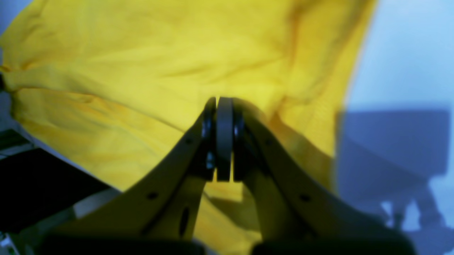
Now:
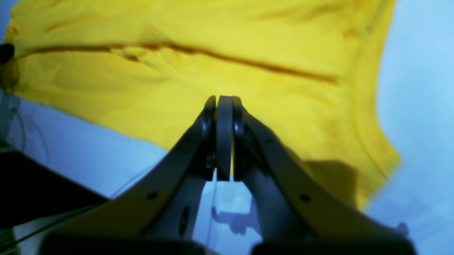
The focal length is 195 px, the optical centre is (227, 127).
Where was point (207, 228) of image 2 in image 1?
hidden
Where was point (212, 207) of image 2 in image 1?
hidden
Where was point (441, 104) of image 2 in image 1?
out of view
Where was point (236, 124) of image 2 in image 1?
on the gripper
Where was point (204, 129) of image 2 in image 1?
on the gripper
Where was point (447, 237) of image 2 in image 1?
out of view
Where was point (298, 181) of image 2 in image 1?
on the gripper
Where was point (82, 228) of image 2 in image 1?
on the gripper
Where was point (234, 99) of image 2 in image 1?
on the gripper
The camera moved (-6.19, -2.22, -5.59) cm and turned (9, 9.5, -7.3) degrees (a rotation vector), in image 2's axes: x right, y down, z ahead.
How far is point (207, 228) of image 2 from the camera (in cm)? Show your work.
In image 1: hidden, so can't triangulate
Estimated depth ≈ 22.7 cm
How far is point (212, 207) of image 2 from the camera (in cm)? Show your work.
In image 1: hidden, so can't triangulate
Estimated depth ≈ 22.2 cm
